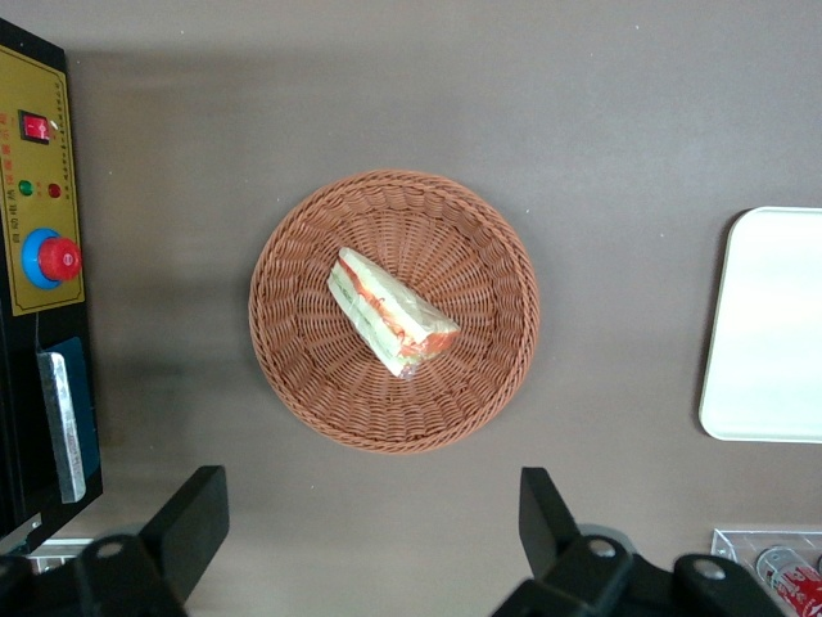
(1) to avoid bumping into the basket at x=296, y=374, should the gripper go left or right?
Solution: right
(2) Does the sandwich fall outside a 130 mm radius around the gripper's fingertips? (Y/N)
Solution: Y
